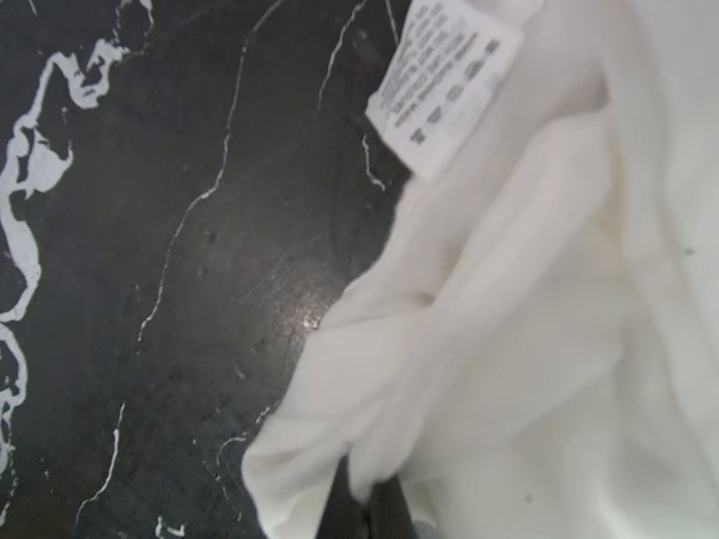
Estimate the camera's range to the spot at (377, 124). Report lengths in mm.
101 mm
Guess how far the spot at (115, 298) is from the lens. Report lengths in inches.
5.4 in
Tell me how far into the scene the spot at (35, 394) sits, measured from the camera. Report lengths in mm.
153 mm
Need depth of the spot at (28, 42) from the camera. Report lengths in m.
0.125 m
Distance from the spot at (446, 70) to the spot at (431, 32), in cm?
1.0 cm
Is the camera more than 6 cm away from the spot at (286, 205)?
yep
